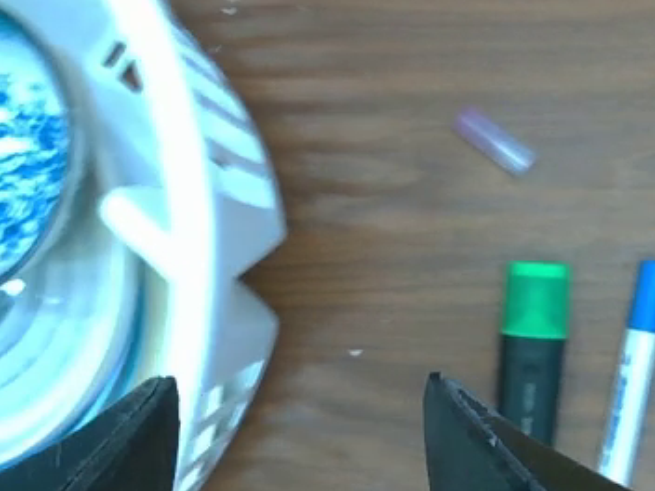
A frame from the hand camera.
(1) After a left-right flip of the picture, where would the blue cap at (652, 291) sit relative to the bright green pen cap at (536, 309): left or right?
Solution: Left.
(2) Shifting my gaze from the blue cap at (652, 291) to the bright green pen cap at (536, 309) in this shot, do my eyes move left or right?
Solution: Left.
